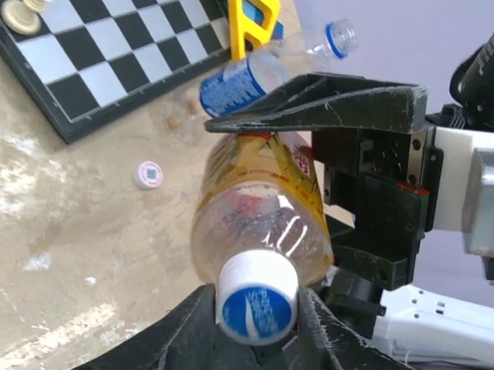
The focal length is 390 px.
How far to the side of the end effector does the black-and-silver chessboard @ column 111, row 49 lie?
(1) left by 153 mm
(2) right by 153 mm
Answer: (1) left by 153 mm
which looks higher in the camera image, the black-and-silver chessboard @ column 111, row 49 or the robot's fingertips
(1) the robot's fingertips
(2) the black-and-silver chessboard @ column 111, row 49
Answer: (2) the black-and-silver chessboard @ column 111, row 49
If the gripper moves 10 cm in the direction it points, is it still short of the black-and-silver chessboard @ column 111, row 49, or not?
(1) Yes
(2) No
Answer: (1) Yes
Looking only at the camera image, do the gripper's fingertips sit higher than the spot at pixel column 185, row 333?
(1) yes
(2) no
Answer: (1) yes
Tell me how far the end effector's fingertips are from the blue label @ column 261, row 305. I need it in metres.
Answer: 0.016 m
